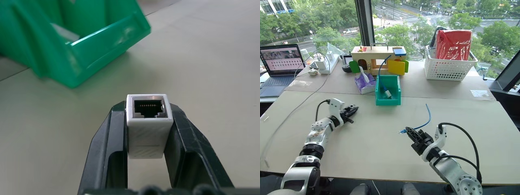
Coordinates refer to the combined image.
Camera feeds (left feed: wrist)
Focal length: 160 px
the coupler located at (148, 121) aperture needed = 2 centimeters
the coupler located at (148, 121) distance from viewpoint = 7 centimeters
